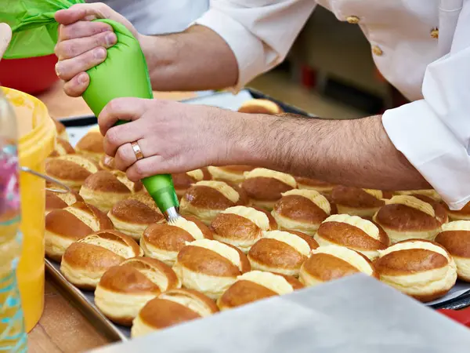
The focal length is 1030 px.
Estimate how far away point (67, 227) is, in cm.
125.2
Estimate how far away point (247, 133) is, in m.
1.307
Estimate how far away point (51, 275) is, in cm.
122.6
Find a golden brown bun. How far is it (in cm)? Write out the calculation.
Location: (172, 311)
Opposite edges: (132, 324), (210, 299)
Size in the image = √((210 − 132)² + (324 − 299)²) = 82 px
True size ≈ 8.5 cm
Distance = focal length × true size / size in the image = 1030 × 8.5 / 82 = 106.8 cm
